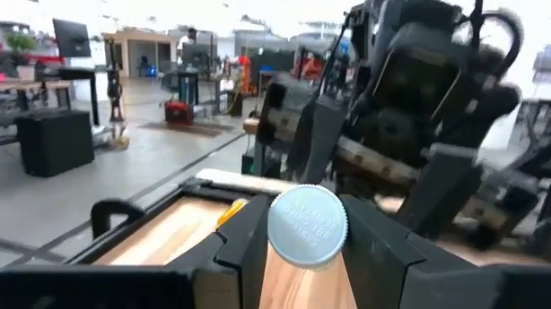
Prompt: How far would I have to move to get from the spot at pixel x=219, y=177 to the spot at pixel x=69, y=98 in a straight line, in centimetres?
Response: 367.2 centimetres

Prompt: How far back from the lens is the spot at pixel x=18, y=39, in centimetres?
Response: 316.7 centimetres

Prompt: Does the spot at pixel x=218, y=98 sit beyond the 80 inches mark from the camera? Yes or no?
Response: Yes

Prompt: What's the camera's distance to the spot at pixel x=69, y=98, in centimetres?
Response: 351.2 centimetres

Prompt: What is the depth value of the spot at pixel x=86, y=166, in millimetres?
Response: 3121 millimetres

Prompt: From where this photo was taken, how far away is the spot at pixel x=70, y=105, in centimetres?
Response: 355.3 centimetres

